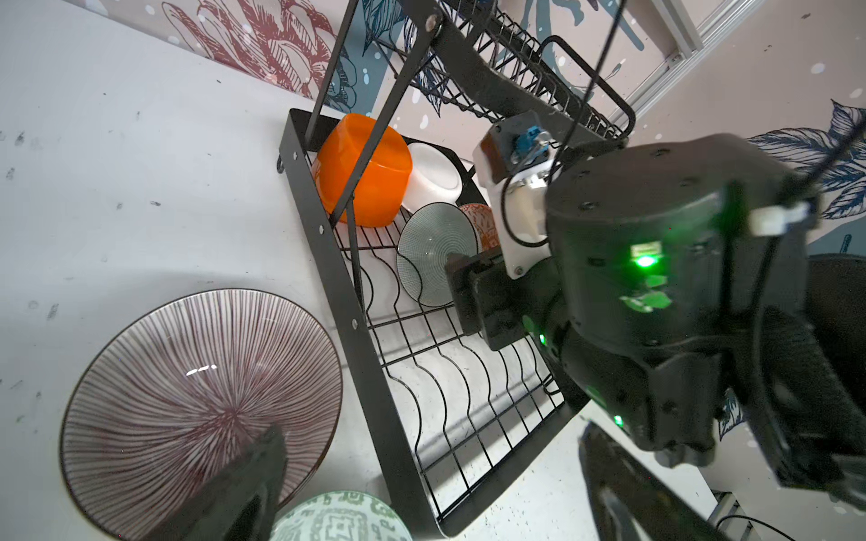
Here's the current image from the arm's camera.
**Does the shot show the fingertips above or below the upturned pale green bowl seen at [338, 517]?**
The fingertips appear above the upturned pale green bowl seen at [338, 517] in the shot.

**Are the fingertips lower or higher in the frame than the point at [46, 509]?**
The fingertips are higher in the frame.

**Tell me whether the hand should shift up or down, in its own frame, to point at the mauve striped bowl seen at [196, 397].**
Shift down.

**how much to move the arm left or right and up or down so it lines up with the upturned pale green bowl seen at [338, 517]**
Shift 2.3 inches left and 5.3 inches down.

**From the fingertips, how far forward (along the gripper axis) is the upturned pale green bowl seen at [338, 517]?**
It's 1.8 inches.

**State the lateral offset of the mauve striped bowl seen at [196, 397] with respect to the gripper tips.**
I'd say 5.5 inches left.

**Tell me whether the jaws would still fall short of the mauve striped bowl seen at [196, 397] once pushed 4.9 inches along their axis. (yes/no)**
no

